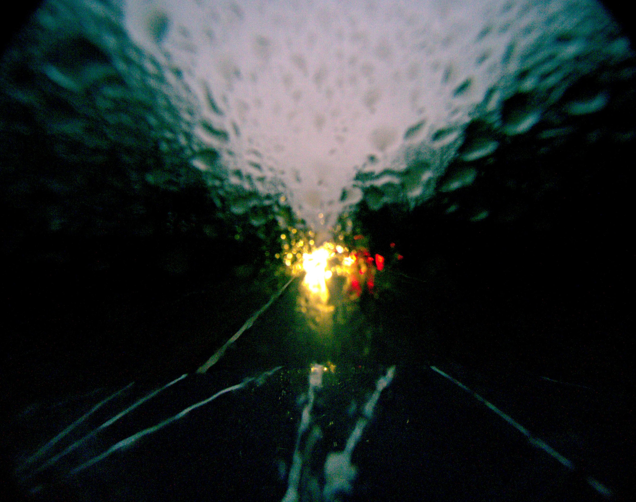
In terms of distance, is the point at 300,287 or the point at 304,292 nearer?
the point at 304,292

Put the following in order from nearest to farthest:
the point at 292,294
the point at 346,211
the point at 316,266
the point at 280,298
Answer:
the point at 280,298, the point at 292,294, the point at 316,266, the point at 346,211

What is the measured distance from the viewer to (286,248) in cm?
6745

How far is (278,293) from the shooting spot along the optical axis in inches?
354

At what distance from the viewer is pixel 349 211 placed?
68881 millimetres

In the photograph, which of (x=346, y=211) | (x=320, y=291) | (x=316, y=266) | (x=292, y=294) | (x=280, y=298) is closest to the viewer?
(x=280, y=298)

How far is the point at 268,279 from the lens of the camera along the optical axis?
49.4ft

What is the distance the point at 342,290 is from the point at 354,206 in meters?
64.2

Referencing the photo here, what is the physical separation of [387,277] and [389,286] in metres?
3.79

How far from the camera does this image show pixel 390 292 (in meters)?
8.93

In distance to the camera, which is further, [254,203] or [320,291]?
[254,203]

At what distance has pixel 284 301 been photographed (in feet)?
25.4

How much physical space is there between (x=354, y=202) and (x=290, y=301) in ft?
226

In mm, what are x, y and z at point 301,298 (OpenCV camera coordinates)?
(-634, 1611, 8044)

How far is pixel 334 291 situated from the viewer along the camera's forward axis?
9315 mm

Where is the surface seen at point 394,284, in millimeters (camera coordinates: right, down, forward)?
(3392, 1429, 10120)

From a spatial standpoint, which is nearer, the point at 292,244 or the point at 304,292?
the point at 304,292

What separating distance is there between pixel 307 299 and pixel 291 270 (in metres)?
13.8

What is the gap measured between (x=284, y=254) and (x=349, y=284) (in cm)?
4698

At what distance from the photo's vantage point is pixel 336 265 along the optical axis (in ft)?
83.5

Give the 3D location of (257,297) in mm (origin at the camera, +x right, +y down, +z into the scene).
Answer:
(-2480, 1767, 8975)

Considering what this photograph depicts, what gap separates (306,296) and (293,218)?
142 ft

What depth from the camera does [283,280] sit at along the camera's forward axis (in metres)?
13.8
